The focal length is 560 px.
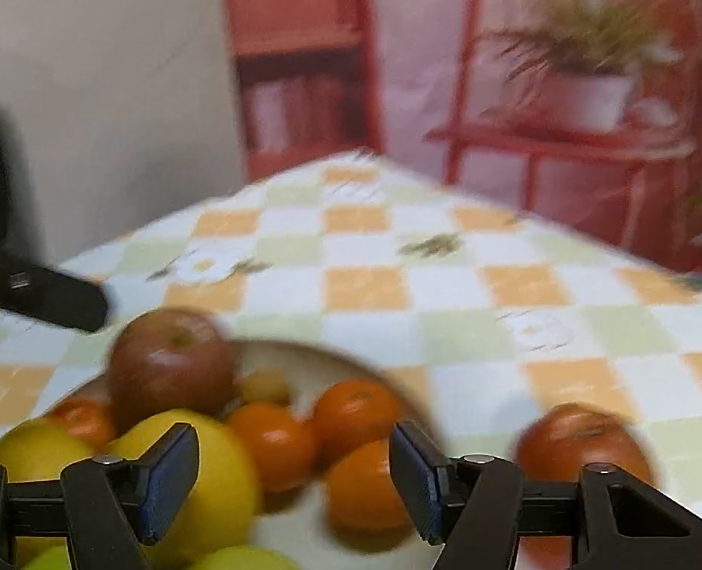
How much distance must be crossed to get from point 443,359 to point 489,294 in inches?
3.08

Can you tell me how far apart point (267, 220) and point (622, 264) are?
0.970ft

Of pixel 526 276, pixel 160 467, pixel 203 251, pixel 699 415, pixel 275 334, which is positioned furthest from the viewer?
pixel 203 251

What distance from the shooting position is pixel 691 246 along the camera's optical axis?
0.885 m

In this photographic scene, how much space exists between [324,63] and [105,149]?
2.063 feet

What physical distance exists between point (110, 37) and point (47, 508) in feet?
3.802

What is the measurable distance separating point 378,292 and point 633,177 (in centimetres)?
66.0

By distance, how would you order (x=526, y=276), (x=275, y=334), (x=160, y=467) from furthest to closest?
(x=526, y=276), (x=275, y=334), (x=160, y=467)

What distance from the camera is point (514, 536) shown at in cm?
7.3

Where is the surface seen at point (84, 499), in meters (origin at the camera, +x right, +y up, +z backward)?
(-0.041, -0.034, -0.076)

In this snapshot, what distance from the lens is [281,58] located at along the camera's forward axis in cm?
74.3

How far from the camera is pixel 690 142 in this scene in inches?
31.08

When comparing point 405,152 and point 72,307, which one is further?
point 405,152

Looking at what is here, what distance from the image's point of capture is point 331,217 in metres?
0.476

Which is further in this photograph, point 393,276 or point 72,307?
point 393,276

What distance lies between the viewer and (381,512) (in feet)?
0.645

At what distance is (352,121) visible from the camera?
2.594 ft

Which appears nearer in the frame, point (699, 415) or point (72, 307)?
point (72, 307)

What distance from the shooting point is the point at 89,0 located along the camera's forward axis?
3.134 feet

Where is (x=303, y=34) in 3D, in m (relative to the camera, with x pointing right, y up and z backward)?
(-0.060, 0.347, -0.724)

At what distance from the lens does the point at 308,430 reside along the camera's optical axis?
226 millimetres

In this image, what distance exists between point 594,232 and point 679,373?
640 mm

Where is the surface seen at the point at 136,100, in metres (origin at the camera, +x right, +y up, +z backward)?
(-0.442, 0.392, -1.074)
